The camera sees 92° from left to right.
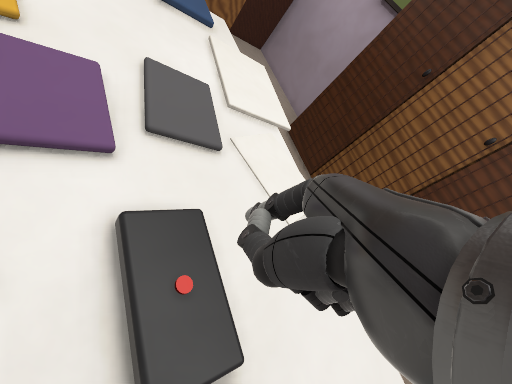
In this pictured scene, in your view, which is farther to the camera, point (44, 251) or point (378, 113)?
point (378, 113)

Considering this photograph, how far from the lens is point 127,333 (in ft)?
0.91

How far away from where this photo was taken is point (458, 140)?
4.904 ft

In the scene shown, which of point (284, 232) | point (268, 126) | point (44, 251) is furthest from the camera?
point (268, 126)

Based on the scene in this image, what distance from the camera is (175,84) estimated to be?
545 millimetres

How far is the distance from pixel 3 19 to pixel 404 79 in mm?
2024

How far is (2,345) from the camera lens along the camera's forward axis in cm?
21.9

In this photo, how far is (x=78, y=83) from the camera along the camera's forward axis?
0.39 m

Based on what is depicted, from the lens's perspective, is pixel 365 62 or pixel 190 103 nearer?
pixel 190 103

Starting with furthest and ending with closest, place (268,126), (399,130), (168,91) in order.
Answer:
(399,130), (268,126), (168,91)

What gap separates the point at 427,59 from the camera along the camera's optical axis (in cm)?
161.6

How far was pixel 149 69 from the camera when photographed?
518 millimetres

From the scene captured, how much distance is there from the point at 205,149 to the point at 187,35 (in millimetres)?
455

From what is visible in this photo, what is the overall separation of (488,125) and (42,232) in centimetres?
197.2

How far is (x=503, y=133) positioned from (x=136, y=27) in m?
1.82

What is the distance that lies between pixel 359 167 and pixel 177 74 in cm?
170.5

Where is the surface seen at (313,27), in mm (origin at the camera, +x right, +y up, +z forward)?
(652, 1864, 2778)

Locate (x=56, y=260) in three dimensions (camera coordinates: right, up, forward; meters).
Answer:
(-0.222, -0.076, 0.273)

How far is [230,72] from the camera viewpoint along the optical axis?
0.75 m

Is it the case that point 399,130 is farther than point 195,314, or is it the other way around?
point 399,130

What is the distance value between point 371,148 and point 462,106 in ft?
1.86

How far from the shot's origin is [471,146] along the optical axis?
1450 millimetres

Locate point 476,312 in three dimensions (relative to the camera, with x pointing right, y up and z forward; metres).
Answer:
(0.032, -0.017, 0.035)
